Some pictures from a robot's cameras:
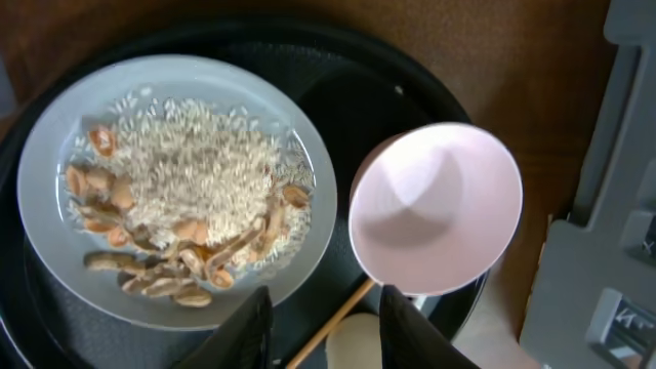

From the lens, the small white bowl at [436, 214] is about 27.1 centimetres away.
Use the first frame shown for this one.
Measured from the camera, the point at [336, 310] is 29.0 centimetres away.
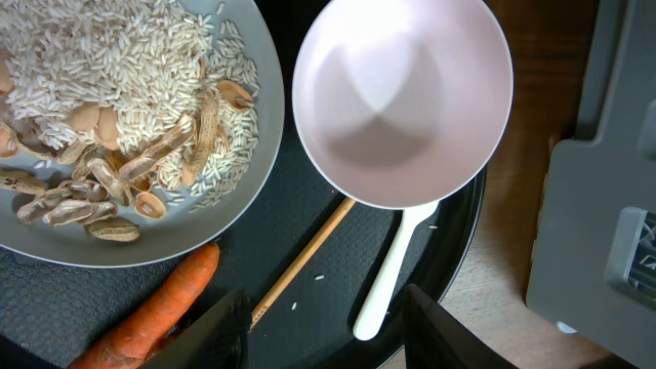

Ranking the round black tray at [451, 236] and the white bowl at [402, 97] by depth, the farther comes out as the round black tray.
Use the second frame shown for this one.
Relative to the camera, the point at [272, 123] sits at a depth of 19.4 centimetres.
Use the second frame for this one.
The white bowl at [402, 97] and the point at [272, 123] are 8.9 centimetres apart.
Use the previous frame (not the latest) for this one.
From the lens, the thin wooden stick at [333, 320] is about 28.9 centimetres away.
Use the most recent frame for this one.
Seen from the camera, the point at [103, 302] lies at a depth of 21.6 centimetres.
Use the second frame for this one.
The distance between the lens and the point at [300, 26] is 19.7 centimetres.
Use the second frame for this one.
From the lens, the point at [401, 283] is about 26.6 centimetres away.
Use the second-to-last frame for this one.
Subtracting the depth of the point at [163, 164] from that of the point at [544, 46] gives 4.8 centimetres.
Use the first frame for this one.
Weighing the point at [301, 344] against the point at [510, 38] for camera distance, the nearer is the point at [510, 38].
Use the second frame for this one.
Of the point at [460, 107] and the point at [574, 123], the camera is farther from the point at [574, 123].
